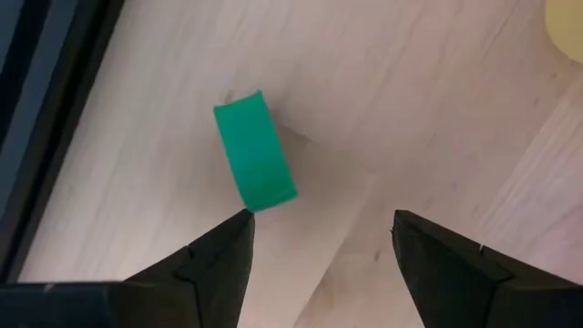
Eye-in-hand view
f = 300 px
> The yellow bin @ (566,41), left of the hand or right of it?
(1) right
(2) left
1
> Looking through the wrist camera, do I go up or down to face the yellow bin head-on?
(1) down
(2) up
2
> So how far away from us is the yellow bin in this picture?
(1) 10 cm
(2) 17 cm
1
